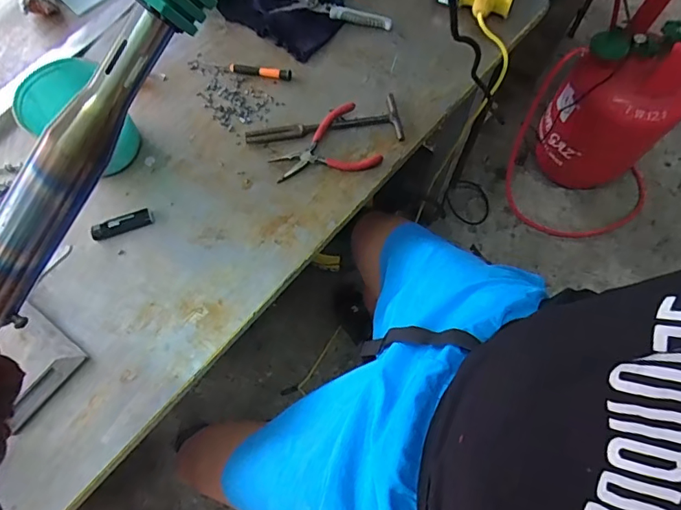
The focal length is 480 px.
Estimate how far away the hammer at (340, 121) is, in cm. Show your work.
Opposite edges: (245, 133), (403, 129)
Physical size across the line of sight ≈ 22.8 cm
Apparent size = sqrt((403 - 245)^2 + (133 - 129)^2) = 158 px
Distance from the camera = focal length * physical size / apparent size = 480 * 22.8 / 158 = 69.3 cm
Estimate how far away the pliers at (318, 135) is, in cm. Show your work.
Opposite edges: (269, 161), (382, 156)
Physical size across the line of sight ≈ 16.0 cm
Apparent size = sqrt((382 - 269)^2 + (161 - 156)^2) = 113 px
Distance from the camera = focal length * physical size / apparent size = 480 * 16.0 / 113 = 68.0 cm
